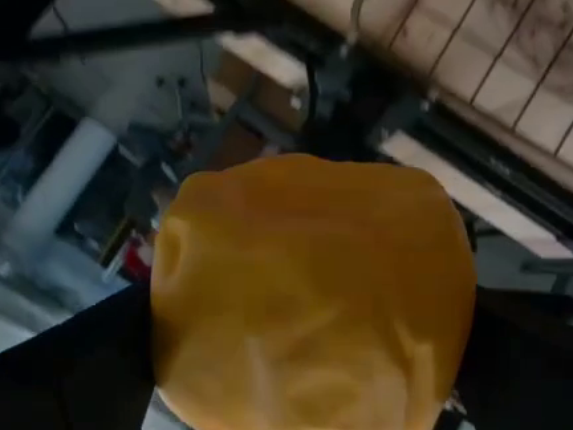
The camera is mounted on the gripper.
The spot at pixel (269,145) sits 234.5 cm from the camera.
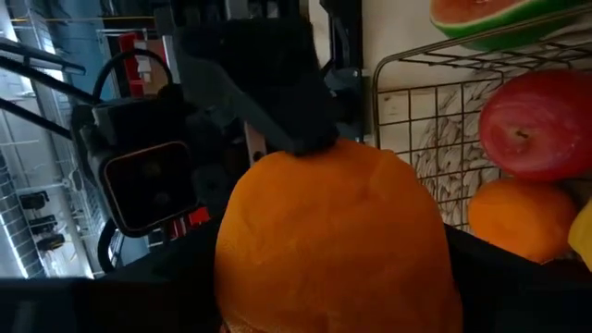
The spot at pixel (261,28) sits 13.1 cm from the camera.
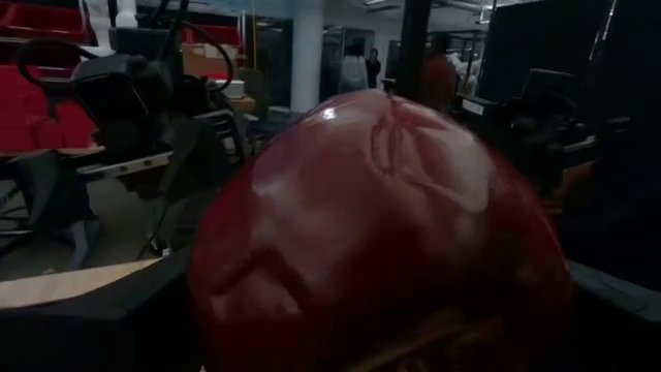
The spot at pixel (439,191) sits 7.0 cm from the camera.
